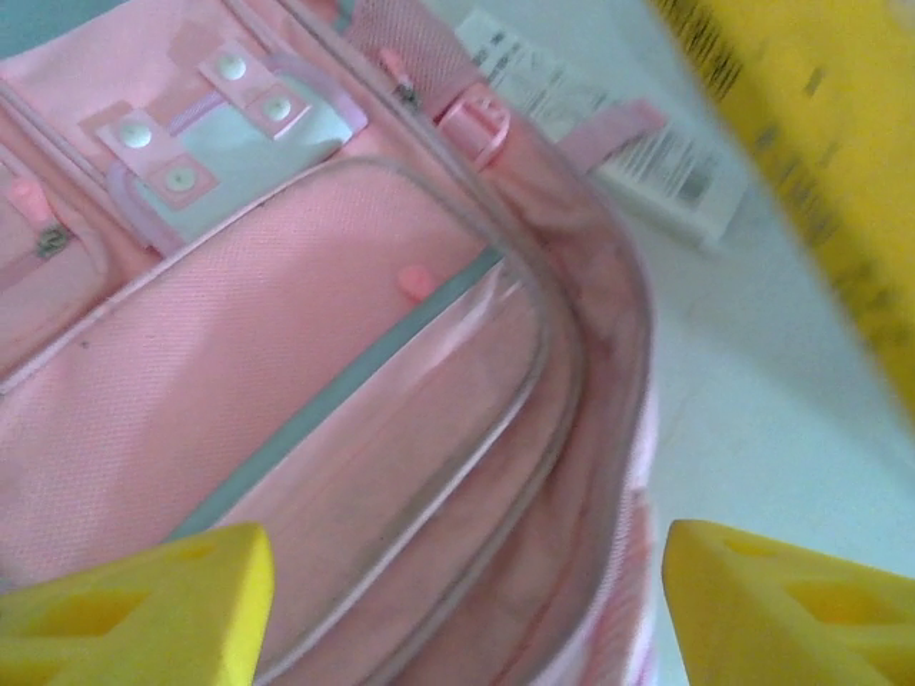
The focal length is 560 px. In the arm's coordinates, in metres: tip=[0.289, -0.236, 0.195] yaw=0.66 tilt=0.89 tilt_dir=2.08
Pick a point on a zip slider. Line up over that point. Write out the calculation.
Zip slider: at (392, 63)
Where the gripper would land: (407, 578)
Offset right in the picture ≈ -0.017 m
Offset up in the picture ≈ 0.245 m
Picture right, in the arm's axes = (cos(yaw), sin(yaw)) = (cos(0.66), sin(0.66)) = (0.790, 0.613)
Picture up, in the arm's axes = (-sin(yaw), cos(yaw)) = (-0.613, 0.790)
Move = offset right · picture right + offset up · picture up = -0.017 · (0.790, 0.613) + 0.245 · (-0.613, 0.790) = (-0.164, 0.183) m
Target = tip + move = (0.289, -0.236) + (-0.164, 0.183) = (0.125, -0.053) m
Length of the move = √((-0.164)² + 0.183²) = 0.246 m
Lined up already (within 0.02 m)? 0.246 ≥ 0.02, so no
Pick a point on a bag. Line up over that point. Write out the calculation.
Bag: at (319, 303)
Where the gripper would land: (407, 578)
Offset right in the picture ≈ -0.040 m
Offset up in the picture ≈ 0.105 m
Picture right, in the arm's axes = (cos(yaw), sin(yaw)) = (cos(0.66), sin(0.66)) = (0.790, 0.613)
Picture up, in the arm's axes = (-sin(yaw), cos(yaw)) = (-0.613, 0.790)
Move = offset right · picture right + offset up · picture up = -0.040 · (0.790, 0.613) + 0.105 · (-0.613, 0.790) = (-0.096, 0.058) m
Target = tip + move = (0.289, -0.236) + (-0.096, 0.058) = (0.193, -0.178) m
Length of the move = √((-0.096)² + 0.058²) = 0.112 m
Lined up already (within 0.02 m)? 0.112 ≥ 0.02, so no
